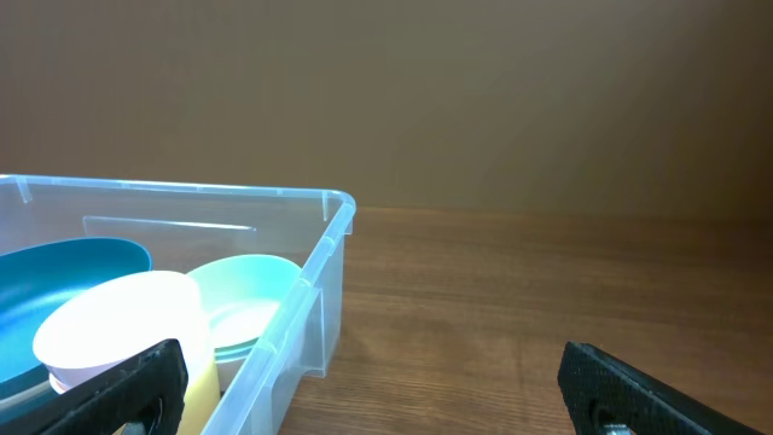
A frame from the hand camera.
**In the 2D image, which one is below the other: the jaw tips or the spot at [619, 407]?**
The spot at [619, 407]

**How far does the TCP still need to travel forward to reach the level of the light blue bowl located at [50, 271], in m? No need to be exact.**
0.24 metres

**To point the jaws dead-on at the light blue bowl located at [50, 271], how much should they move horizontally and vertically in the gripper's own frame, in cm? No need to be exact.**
Left 32 centimetres; down 13 centimetres

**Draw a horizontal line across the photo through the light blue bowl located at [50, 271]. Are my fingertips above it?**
No

